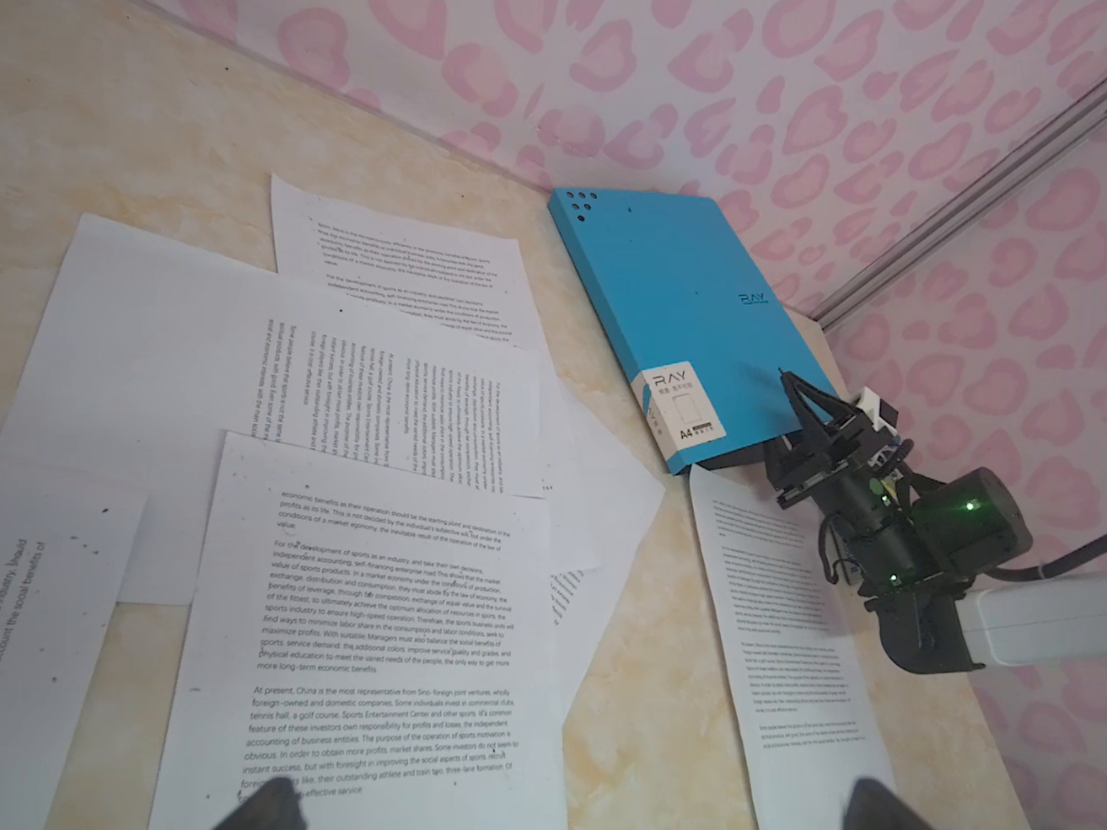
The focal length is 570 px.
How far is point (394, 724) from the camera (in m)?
0.30
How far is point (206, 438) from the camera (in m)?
0.31
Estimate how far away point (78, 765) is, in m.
0.23
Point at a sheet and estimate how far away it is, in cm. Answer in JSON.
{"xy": [810, 738], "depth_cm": 48.7}
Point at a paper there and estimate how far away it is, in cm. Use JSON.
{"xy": [366, 644], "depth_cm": 31.2}
